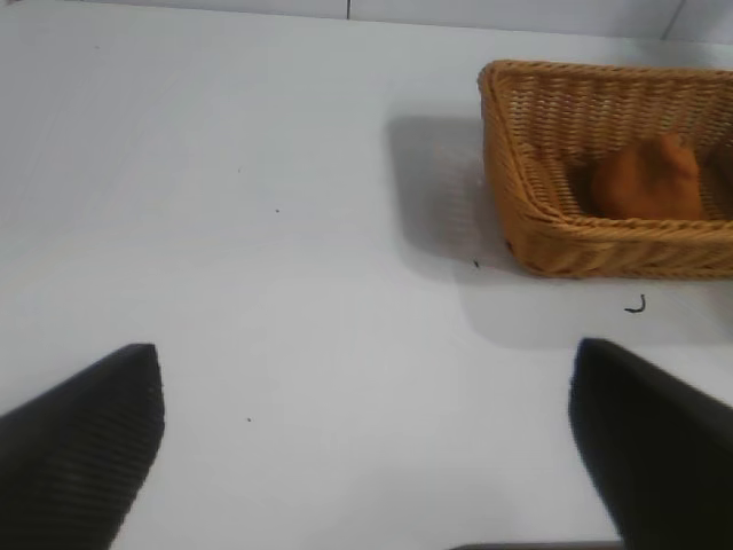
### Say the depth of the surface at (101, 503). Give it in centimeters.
9.8 cm

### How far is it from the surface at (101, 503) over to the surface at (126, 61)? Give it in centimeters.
59.6 cm

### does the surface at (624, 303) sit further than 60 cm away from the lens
no

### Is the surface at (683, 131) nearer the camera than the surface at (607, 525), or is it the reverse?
the surface at (607, 525)

